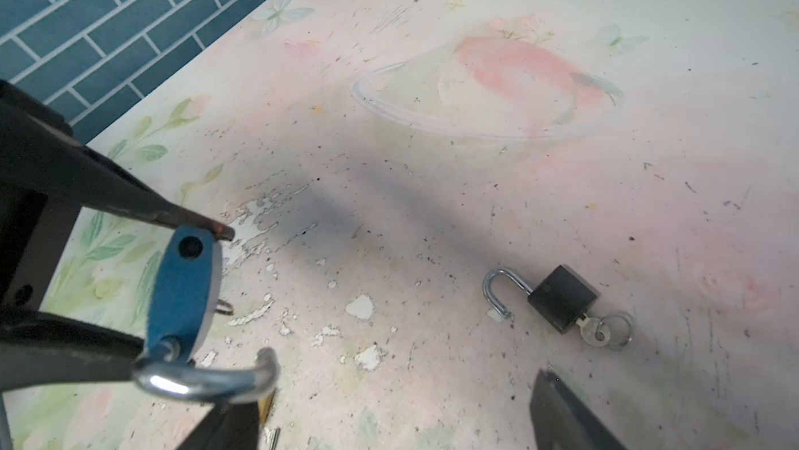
- Does the end effector have to travel left to line up with the black padlock at pixel (562, 299)? Write 1 for yes and 0 for no.
- 0
- how far left-right is the key at pixel (598, 333) relative to the hand
Round it.
- Laterally, the key at pixel (598, 333) lies away from the gripper tips by 13 centimeters right.
- How far forward until the jaws are level with the key at pixel (598, 333)? Round it.
- For the fingertips to be even with the key at pixel (598, 333), the arm must advance 11 centimeters.
